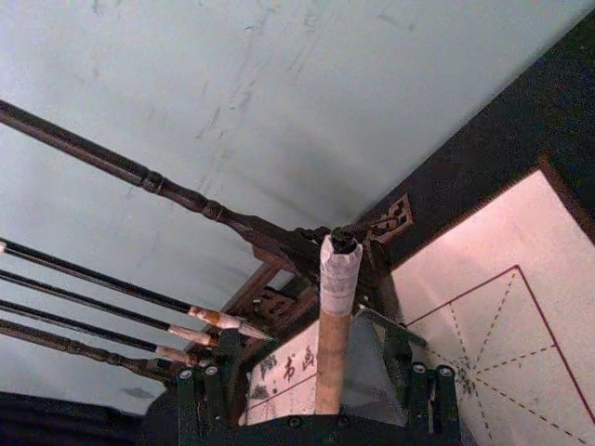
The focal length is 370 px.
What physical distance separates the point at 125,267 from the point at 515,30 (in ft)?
1.597

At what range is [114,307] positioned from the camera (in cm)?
30.7

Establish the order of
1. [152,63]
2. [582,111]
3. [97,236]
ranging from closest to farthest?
[582,111] → [152,63] → [97,236]

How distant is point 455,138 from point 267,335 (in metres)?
0.239

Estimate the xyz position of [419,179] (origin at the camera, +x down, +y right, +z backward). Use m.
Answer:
(-0.040, 0.114, -0.335)

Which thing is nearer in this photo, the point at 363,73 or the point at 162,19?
the point at 162,19

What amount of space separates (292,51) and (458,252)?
19.3 centimetres

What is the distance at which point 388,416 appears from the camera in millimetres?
183

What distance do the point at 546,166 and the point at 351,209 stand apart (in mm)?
199

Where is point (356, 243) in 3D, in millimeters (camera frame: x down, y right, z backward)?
(7, 22, -132)

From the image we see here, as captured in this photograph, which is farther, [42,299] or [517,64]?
[42,299]

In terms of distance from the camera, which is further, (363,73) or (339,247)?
(363,73)

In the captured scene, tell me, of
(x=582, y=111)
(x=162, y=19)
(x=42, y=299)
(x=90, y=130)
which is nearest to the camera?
(x=582, y=111)

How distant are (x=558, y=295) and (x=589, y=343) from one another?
27 mm

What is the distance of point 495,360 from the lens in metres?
0.207

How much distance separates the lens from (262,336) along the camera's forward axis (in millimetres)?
324

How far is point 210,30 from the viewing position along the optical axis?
26.8cm

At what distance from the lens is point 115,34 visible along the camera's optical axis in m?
0.270

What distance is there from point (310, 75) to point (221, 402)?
24.8cm

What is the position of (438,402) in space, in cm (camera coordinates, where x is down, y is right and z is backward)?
(6.1, 4.9, -12.4)

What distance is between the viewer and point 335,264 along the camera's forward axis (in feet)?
0.428

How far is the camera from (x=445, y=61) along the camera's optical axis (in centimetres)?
28.1

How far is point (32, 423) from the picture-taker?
0.832 meters
